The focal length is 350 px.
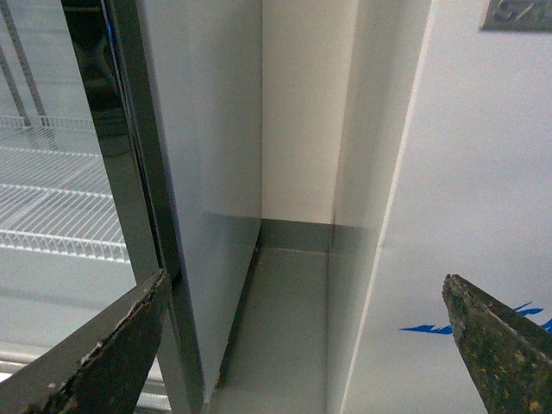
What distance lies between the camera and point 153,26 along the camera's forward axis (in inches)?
10.38

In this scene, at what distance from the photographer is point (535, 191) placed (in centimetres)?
23.4

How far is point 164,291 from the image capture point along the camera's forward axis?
0.096 m

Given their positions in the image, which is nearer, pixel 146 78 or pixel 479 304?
pixel 479 304

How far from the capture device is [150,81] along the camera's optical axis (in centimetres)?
27.2

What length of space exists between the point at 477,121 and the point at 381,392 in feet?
1.052

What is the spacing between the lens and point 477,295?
0.286ft

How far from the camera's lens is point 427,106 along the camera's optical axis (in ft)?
0.698

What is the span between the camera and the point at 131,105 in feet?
0.861

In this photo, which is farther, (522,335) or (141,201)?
(141,201)

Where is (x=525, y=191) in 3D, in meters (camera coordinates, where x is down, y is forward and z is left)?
(-0.014, 0.234, -0.172)

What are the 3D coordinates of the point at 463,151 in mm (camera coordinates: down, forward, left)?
(-40, 225, -124)

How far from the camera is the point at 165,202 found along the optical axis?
1.075ft

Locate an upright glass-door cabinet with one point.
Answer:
(51,199)

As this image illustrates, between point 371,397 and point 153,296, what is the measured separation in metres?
0.397

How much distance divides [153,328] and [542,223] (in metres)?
0.277

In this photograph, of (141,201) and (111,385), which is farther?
(141,201)

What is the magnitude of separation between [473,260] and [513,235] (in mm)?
34
